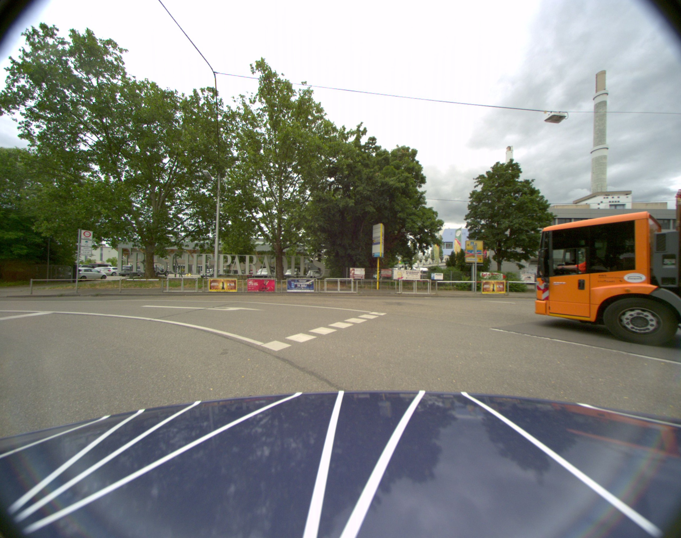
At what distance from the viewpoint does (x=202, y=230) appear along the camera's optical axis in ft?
84.3

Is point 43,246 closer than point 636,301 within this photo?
No

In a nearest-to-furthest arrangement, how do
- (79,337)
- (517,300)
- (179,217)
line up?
(79,337), (517,300), (179,217)

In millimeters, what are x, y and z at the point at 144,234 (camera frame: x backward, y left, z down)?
(-19667, 16222, -3036)

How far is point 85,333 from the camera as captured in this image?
593cm

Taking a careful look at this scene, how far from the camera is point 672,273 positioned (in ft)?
15.6

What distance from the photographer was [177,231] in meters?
24.6

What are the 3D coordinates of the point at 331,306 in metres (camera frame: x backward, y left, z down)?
(-10.37, 0.43, 1.52)

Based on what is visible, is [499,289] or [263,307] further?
[499,289]

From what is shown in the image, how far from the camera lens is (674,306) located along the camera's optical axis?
4.99 m

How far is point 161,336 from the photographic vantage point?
5715 millimetres

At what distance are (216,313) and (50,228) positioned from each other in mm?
16829

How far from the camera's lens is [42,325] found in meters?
6.68

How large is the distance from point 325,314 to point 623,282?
769 centimetres

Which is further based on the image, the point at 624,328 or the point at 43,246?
the point at 43,246

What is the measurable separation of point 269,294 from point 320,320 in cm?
978

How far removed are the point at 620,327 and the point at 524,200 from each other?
55.2 feet

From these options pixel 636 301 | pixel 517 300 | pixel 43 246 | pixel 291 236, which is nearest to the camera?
pixel 636 301

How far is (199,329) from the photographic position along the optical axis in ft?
20.8

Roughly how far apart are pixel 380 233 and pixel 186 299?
13524mm

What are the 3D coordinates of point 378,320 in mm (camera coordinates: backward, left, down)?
(-7554, -1152, 1553)

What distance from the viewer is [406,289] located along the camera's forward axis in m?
19.3

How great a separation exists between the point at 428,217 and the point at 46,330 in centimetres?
2106
